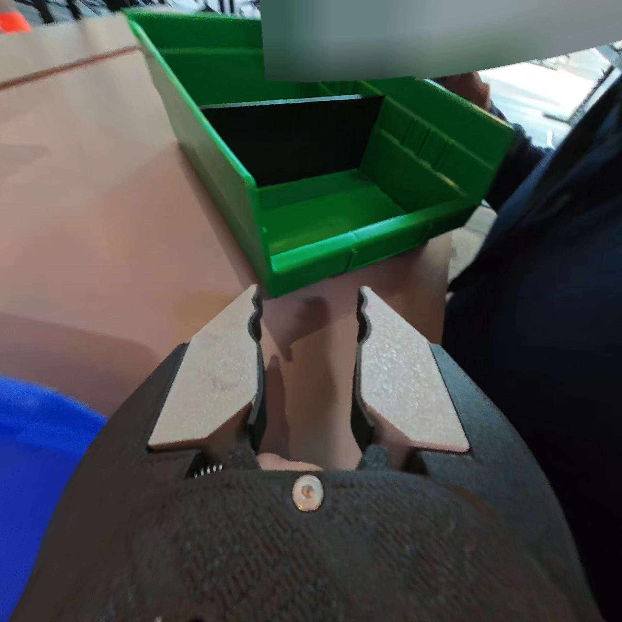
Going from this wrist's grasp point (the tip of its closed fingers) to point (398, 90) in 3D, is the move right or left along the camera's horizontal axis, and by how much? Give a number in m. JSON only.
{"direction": "right", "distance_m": 0.085}

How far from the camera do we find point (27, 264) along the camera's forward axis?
0.648 feet

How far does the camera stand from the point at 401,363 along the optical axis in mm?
84

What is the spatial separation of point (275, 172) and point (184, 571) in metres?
0.296

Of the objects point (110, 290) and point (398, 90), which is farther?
point (398, 90)

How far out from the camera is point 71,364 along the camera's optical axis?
163mm

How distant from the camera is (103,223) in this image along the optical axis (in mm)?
230

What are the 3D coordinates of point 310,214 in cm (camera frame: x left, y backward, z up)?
(0.1, -26.6, 9.8)

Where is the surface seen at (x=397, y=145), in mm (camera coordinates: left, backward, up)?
(-88, -268, 170)

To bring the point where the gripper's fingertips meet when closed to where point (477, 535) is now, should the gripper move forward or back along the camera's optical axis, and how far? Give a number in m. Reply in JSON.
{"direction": "back", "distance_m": 0.108}

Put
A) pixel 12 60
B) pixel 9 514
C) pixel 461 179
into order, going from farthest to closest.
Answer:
pixel 12 60 → pixel 461 179 → pixel 9 514

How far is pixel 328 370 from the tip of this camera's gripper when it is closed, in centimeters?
6.4

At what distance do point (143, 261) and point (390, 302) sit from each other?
0.681 feet

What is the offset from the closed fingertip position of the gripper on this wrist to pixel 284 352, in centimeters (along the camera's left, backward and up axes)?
(1.8, -3.3, -4.4)

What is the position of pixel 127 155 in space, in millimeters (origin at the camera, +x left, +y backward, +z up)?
(204, -289, 173)

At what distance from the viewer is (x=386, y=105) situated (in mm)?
265

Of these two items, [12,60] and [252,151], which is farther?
[12,60]

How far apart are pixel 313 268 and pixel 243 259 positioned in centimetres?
8.2

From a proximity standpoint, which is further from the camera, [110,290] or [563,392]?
[110,290]

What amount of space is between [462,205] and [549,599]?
241mm

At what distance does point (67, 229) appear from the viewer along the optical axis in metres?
0.221

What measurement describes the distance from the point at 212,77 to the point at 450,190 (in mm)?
289

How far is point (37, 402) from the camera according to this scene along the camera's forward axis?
0.063 meters

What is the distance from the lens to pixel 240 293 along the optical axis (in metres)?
0.209

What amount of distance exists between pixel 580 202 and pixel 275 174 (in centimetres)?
24.4

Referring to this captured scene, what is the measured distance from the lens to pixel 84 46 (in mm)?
438

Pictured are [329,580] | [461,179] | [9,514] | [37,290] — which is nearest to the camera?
[329,580]
